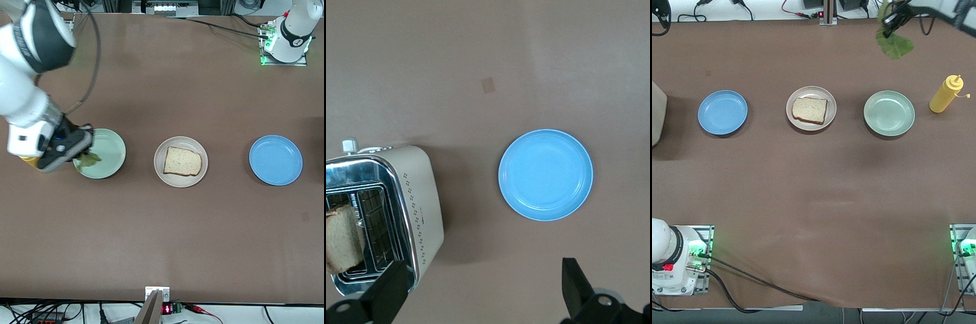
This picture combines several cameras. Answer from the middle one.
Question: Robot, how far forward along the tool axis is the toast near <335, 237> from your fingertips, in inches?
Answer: I'd say 8.9 in.

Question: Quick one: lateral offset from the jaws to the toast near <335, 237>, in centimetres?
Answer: Around 24.6 cm left.

